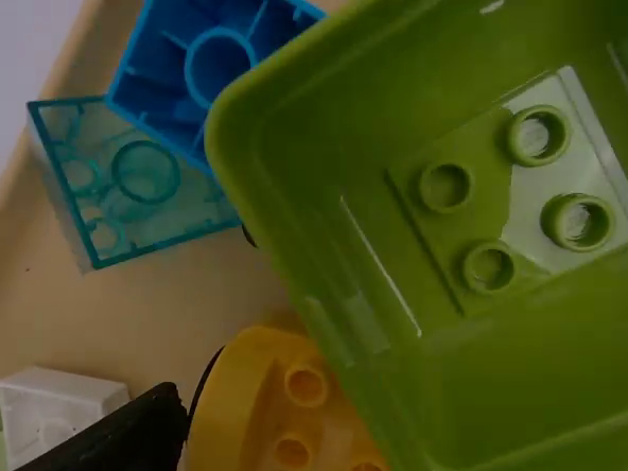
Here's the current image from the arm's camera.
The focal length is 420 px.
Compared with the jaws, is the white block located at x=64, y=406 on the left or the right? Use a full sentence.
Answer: To center on the white block located at x=64, y=406, the arm must translate left.
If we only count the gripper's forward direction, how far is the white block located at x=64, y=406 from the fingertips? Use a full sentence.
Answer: Ignoring sideways offset, the white block located at x=64, y=406 is ahead of the fingertips along the gripper's pointing direction by 0.010 m.
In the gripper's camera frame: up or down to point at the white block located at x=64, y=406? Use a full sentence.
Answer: To point straight at the white block located at x=64, y=406, the robot's hand shifts in its camera picture down.
